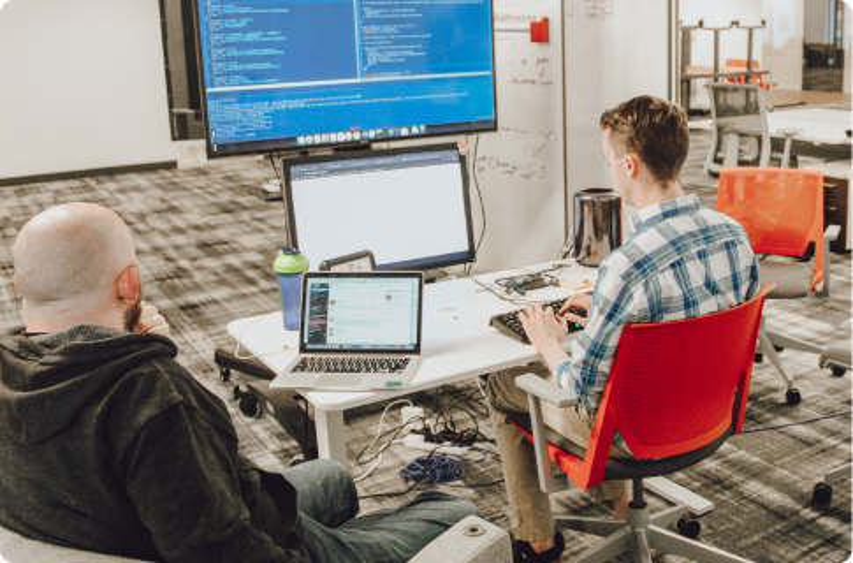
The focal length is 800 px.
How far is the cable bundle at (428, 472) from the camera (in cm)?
270.2
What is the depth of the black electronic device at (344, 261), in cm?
229.5
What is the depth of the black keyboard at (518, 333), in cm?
213.5
